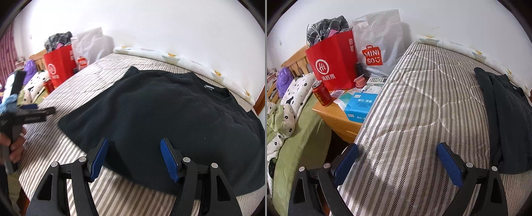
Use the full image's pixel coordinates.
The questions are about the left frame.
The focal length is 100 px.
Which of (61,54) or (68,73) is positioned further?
(68,73)

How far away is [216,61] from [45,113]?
25.34 inches

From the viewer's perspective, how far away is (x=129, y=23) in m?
0.381

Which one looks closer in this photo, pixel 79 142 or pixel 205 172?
pixel 205 172

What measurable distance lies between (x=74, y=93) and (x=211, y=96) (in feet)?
1.318

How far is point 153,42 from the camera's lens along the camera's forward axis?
0.416 metres

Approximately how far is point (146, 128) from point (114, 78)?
8.49 inches

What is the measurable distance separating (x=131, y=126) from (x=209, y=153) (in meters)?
0.130

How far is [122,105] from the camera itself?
0.180 meters

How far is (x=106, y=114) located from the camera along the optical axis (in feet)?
0.552

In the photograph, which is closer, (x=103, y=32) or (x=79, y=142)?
(x=79, y=142)

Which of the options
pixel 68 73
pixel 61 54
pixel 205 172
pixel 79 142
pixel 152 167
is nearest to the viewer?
pixel 205 172

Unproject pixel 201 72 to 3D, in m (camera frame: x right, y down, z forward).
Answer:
(0.304, -0.175, 0.368)

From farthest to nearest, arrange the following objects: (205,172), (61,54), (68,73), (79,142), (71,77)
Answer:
1. (68,73)
2. (61,54)
3. (71,77)
4. (79,142)
5. (205,172)

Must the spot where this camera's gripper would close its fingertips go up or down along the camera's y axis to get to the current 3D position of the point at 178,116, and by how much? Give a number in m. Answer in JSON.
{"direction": "up", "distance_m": 0.028}

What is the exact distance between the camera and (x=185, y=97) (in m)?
0.196

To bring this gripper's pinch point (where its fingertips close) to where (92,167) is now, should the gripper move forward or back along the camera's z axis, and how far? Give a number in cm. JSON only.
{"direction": "back", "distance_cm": 6.3}

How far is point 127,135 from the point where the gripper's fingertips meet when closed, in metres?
0.018

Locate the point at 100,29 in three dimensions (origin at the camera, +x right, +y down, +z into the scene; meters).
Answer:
(-0.183, -0.436, 0.395)

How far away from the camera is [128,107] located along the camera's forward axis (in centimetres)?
17.5

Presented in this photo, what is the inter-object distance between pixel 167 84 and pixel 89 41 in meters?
0.471

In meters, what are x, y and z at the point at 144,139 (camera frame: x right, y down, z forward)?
(0.014, 0.039, 0.141)

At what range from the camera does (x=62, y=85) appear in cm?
28.1

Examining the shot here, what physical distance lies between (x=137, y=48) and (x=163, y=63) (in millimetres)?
154

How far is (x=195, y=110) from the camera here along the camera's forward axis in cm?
17.3

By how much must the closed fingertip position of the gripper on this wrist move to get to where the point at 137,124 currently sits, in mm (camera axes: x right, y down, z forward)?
(4, -16, 25)

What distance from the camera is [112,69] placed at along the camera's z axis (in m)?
0.356
